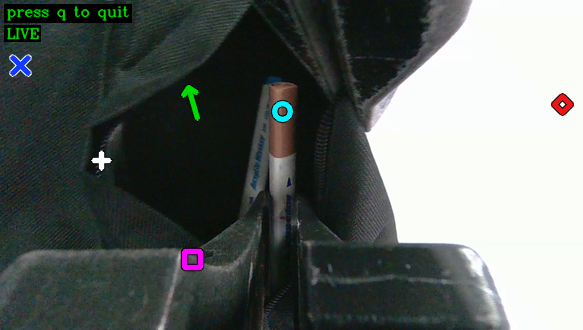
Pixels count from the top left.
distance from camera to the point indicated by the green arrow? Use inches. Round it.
Around 6 in.
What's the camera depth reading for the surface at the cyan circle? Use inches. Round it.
Around 5 in.
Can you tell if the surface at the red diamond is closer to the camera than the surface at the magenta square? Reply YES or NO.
NO.
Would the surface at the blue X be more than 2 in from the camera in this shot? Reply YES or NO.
YES.
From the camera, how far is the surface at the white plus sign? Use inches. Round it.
Around 5 in.
